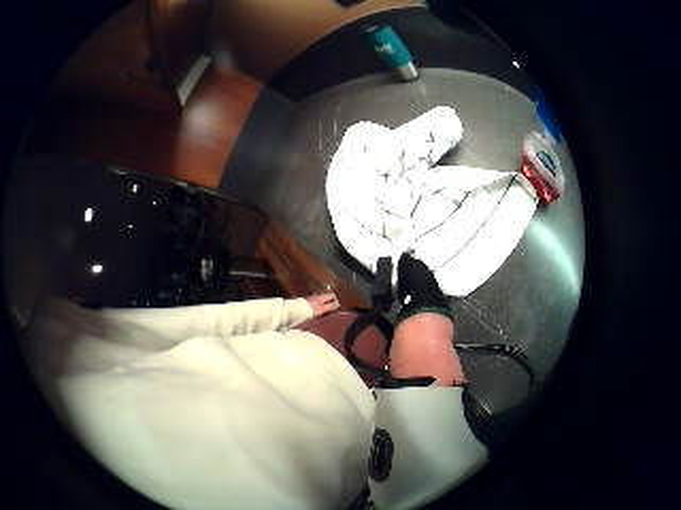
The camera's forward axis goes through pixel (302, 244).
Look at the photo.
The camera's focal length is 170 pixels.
Is the point at (428, 230) farther from the camera than the point at (364, 232), or is it the other way around?
The point at (364, 232)
distance camera the point at (435, 175)
20.6 centimetres
What is the distance between the camera and the point at (343, 209)?
34.4 centimetres
Depth reading at the point at (364, 149)?
31.1 centimetres
depth of the point at (428, 194)
21.9 centimetres
I need the actual distance from the point at (364, 149) to the point at (364, 232), not the on-screen one.
18.2 centimetres
